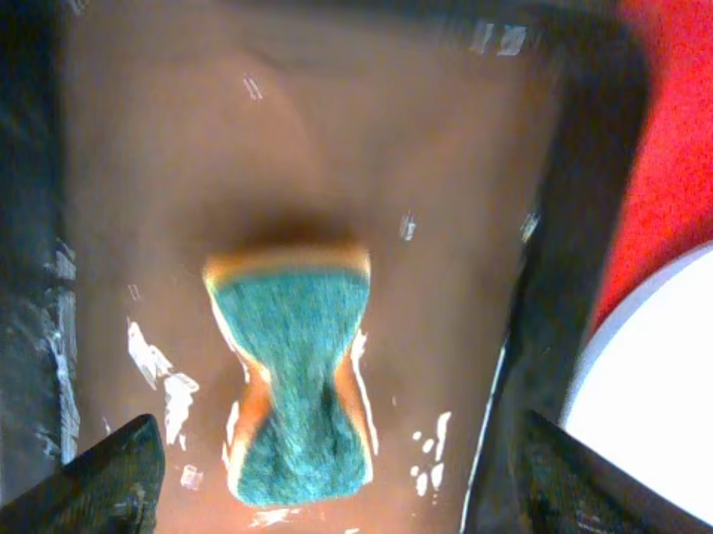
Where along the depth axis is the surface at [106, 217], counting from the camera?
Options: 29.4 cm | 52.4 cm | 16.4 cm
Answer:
16.4 cm
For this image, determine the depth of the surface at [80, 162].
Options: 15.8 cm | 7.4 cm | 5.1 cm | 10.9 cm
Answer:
15.8 cm
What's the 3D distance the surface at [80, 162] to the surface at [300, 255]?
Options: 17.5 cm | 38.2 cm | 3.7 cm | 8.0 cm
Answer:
8.0 cm
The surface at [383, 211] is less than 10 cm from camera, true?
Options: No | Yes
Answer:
No
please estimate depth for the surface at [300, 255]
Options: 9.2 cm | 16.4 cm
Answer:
16.4 cm
